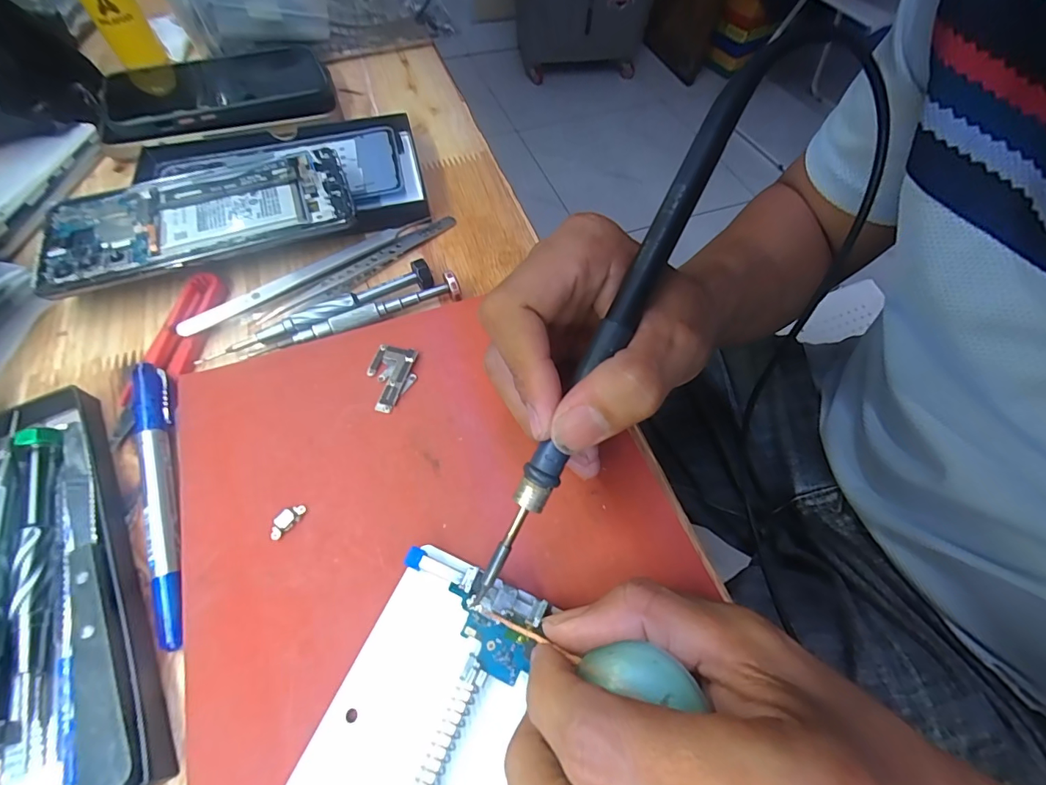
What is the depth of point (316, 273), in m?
0.254
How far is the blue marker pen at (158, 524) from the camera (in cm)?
18.9
